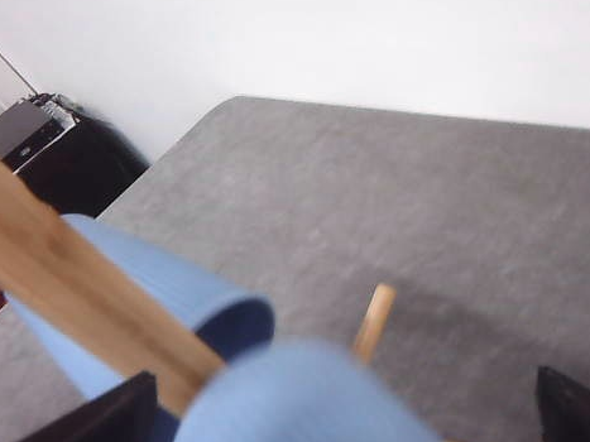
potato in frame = NO
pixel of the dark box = (70,154)
